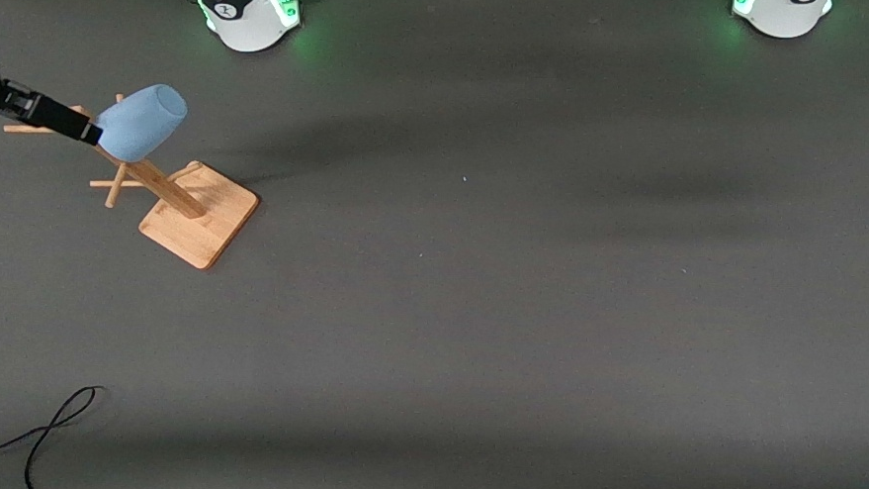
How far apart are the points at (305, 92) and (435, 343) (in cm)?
54.8
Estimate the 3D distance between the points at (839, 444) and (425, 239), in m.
0.72
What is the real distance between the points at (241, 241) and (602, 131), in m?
0.67
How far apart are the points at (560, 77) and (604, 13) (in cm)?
17.1
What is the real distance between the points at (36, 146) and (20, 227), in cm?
16.2
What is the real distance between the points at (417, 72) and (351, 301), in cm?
45.6
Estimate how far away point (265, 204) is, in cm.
115.1
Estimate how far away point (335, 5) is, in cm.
129.4
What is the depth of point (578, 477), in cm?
97.2
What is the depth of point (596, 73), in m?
1.22
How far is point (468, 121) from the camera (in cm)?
119.2
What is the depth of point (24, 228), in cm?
115.6
